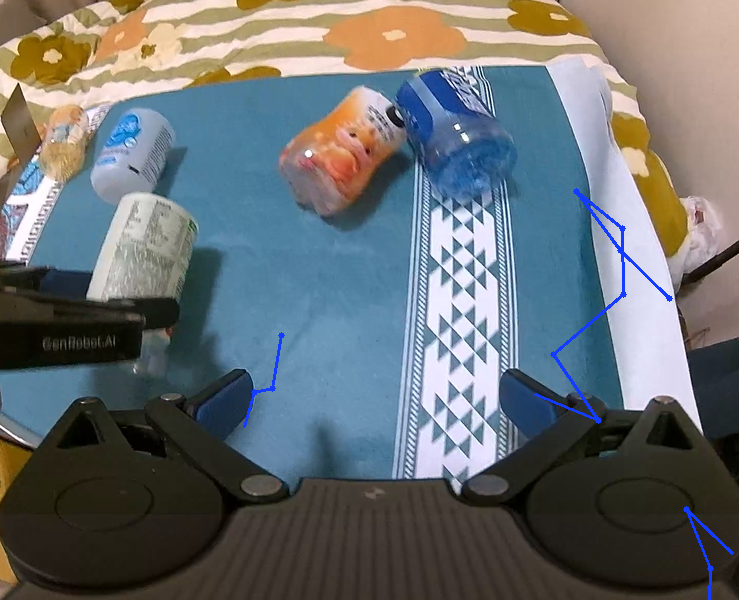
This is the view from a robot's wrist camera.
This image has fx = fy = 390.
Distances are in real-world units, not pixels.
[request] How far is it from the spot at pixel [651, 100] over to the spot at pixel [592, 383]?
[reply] Taking depth into account, the spot at pixel [651, 100] and the spot at pixel [592, 383] are 79.0 centimeters apart.
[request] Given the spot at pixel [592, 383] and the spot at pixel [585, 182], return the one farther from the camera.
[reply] In this photo, of the spot at pixel [592, 383] and the spot at pixel [585, 182], the more distant one is the spot at pixel [585, 182].
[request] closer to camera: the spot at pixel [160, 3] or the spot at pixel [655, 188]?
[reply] Measured from the camera, the closer of the spot at pixel [160, 3] and the spot at pixel [655, 188] is the spot at pixel [655, 188].
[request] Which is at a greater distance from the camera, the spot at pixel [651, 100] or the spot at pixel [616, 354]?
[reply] Of the spot at pixel [651, 100] and the spot at pixel [616, 354], the one farther from the camera is the spot at pixel [651, 100].
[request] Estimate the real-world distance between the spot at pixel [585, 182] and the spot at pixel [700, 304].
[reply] The distance separating the spot at pixel [585, 182] and the spot at pixel [700, 304] is roughly 58.3 centimeters.
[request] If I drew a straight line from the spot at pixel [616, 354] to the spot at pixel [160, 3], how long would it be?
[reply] The direct distance between the spot at pixel [616, 354] and the spot at pixel [160, 3] works out to 147.4 centimeters.
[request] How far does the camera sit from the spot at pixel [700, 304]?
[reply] From the viewpoint of this photo, the spot at pixel [700, 304] is 56.4 centimeters away.
